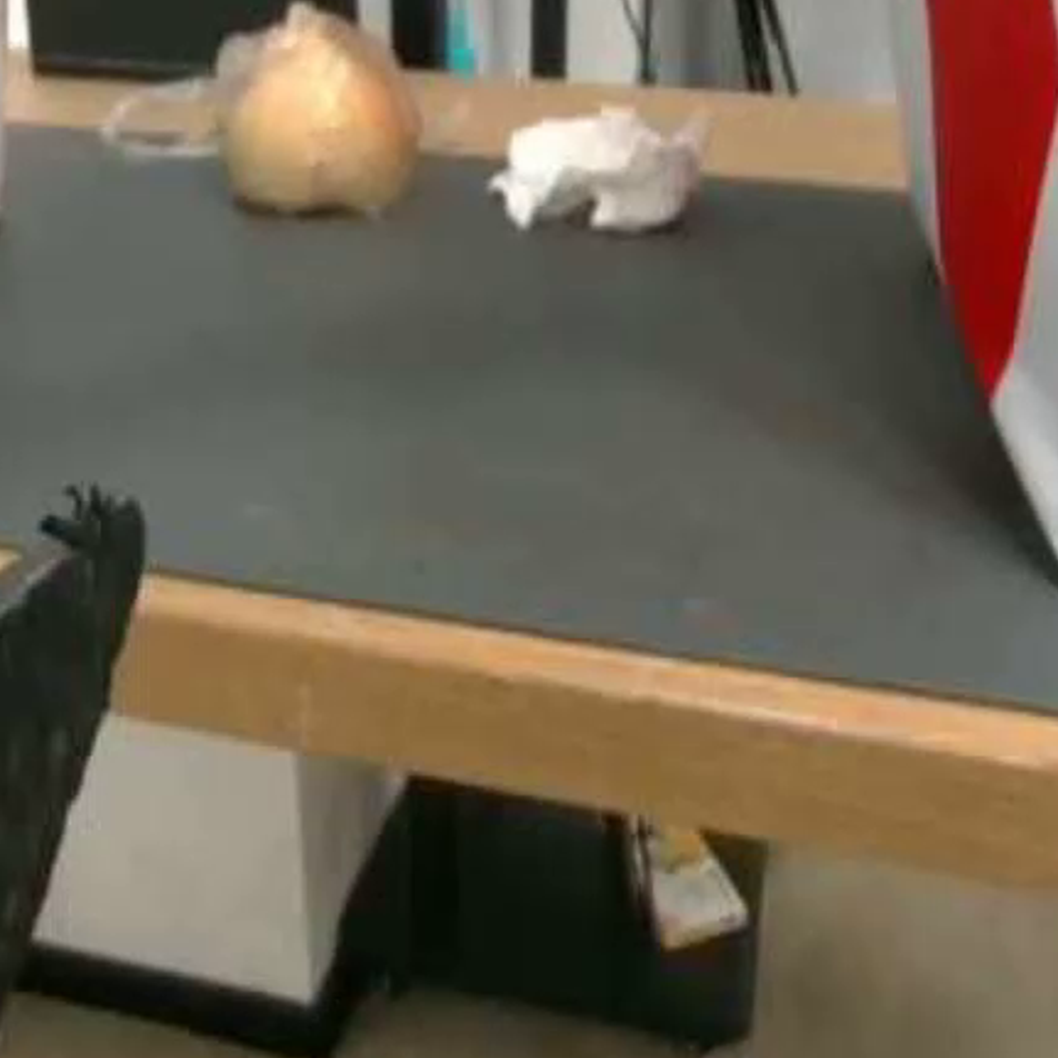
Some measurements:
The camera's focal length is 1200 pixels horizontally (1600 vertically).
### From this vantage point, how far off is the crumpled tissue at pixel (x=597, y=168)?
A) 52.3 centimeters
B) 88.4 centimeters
A

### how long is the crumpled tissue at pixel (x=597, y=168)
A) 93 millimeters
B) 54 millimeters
A

